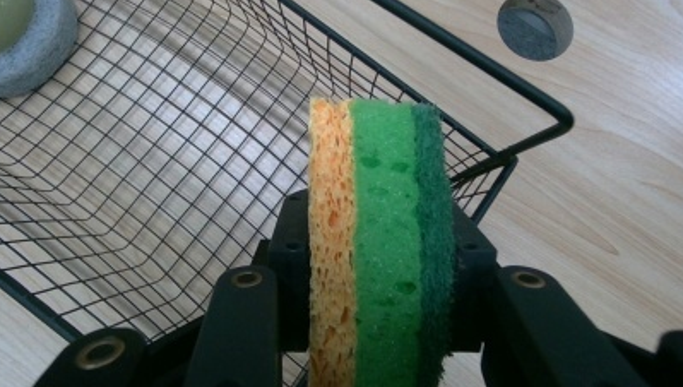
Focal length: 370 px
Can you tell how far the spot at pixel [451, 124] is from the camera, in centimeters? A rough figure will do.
15 cm.
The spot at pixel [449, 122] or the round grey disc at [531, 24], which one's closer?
The spot at pixel [449, 122].
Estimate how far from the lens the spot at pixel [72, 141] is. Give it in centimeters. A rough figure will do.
21 cm.
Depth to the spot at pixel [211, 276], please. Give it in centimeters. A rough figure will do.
20 cm.
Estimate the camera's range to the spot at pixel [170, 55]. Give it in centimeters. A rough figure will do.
22 cm.
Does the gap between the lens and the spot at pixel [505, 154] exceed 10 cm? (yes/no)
Yes.
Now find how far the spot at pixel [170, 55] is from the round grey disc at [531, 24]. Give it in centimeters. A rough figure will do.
23 cm.
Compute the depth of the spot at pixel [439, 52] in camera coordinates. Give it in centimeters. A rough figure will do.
23 cm.
